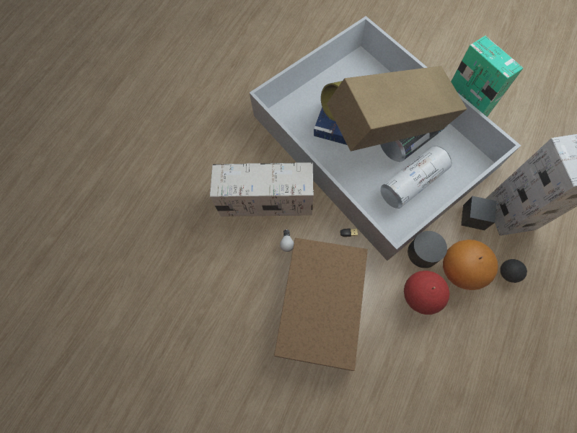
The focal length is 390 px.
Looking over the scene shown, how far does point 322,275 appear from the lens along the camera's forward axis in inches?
25.26

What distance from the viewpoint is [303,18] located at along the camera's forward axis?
90.7 cm

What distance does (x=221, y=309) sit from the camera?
26.51 inches

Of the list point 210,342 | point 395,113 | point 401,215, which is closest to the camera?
point 395,113

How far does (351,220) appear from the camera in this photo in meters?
0.716

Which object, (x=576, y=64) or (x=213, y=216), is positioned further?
(x=576, y=64)

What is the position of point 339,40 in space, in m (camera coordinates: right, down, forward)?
(0.104, -0.361, 0.795)

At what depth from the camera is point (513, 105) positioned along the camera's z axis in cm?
80.1

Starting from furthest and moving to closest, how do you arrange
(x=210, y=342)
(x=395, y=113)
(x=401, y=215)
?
(x=401, y=215) > (x=210, y=342) > (x=395, y=113)

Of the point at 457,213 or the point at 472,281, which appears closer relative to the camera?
the point at 472,281

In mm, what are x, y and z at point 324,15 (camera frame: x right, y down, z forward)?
(85, -469, 907)

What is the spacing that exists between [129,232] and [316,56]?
0.503 meters

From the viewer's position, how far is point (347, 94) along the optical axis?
0.605m

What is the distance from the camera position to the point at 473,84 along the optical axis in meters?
0.691

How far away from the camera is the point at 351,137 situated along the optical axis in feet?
2.046

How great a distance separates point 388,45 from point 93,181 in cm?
65.4

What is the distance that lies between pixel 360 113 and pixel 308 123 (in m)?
0.223

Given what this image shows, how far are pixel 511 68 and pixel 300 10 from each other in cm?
50.3

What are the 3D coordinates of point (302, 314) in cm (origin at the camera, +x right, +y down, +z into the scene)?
(2.2, 15.6, 62.0)

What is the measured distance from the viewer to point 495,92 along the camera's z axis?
2.164 feet

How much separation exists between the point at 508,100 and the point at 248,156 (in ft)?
1.806

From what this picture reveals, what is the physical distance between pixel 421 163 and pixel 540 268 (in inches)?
10.82
